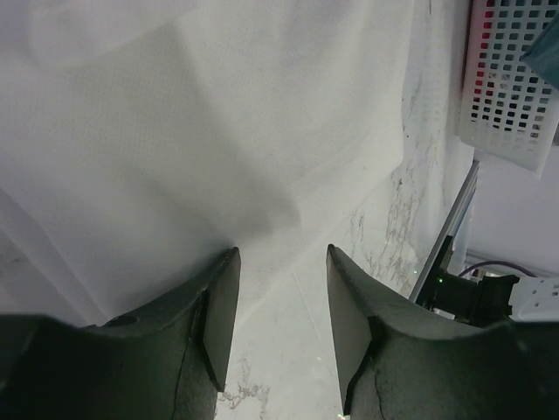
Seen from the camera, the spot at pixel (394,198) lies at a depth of 12.8 in.
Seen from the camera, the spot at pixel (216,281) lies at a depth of 4.0 in.
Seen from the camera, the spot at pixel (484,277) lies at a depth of 21.2 in.
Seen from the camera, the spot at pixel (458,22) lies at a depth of 13.9 in.
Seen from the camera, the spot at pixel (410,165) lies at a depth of 13.5 in.
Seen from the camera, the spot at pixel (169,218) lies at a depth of 4.9 in.
